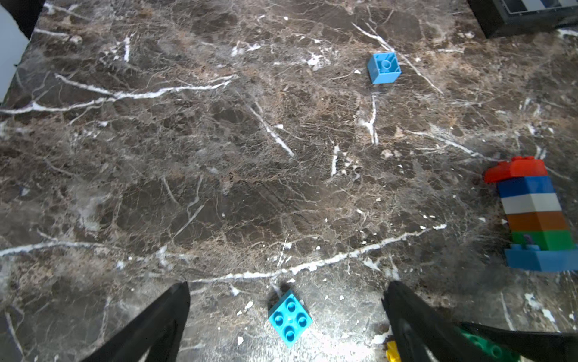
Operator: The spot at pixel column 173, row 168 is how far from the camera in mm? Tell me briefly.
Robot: Depth: 244 mm.
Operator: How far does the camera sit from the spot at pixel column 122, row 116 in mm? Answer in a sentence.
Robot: It's roughly 257 mm from the lens.
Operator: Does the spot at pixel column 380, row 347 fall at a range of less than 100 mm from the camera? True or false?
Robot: False
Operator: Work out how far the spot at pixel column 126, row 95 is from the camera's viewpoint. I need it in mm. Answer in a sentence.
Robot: The camera is 265 mm from the spot at pixel column 126, row 95.
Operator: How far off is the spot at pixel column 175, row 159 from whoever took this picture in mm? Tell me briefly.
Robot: 247 mm.
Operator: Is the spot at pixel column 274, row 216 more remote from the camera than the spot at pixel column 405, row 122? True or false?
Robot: False
